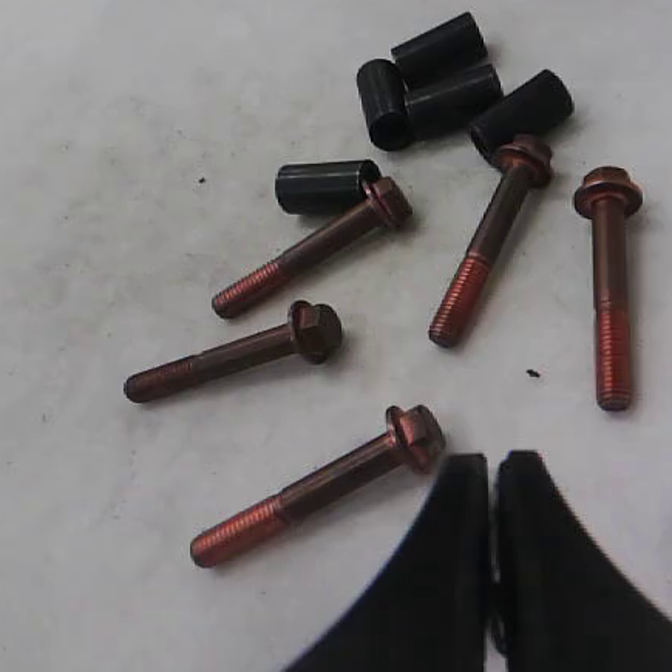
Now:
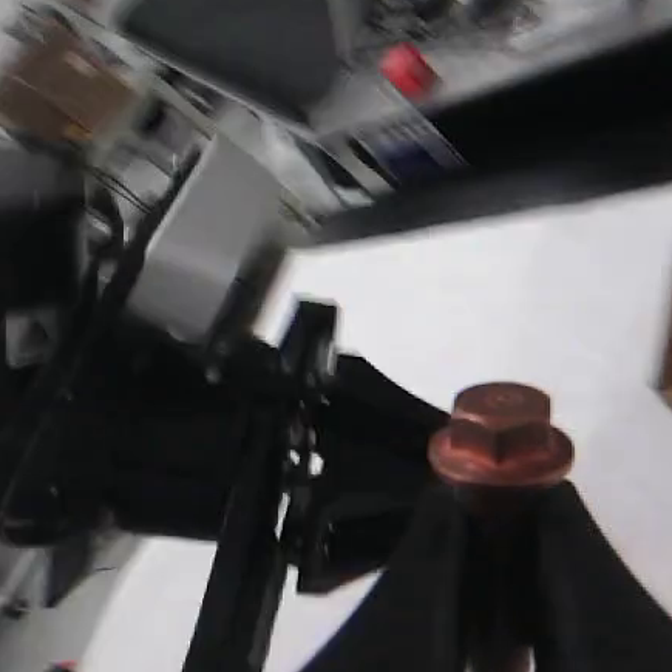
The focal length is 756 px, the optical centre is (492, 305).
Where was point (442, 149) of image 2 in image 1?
out of view
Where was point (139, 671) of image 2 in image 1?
out of view
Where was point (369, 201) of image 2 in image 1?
out of view
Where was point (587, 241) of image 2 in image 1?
out of view
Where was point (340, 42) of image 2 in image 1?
out of view
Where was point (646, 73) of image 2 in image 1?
out of view
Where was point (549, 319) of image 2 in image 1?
out of view
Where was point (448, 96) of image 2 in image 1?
out of view
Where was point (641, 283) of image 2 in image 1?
out of view
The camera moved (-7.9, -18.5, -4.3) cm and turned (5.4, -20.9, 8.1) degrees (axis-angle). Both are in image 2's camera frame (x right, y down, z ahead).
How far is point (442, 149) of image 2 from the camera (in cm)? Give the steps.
Match in image 1: out of view, so can't triangulate
Depth ≈ 76.6 cm
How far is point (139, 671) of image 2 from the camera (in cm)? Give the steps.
Match in image 1: out of view, so can't triangulate
Depth ≈ 62.3 cm
